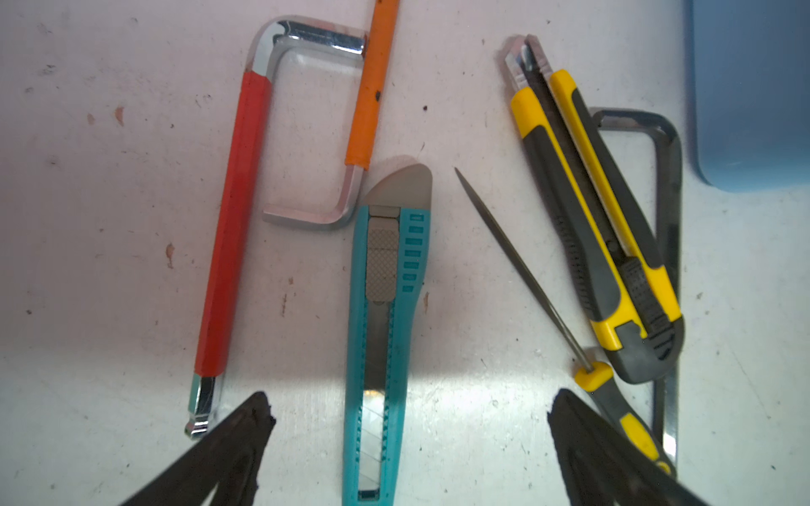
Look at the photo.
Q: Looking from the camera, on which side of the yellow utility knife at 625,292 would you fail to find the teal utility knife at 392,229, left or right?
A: Right
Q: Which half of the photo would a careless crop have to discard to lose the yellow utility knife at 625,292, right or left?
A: Right
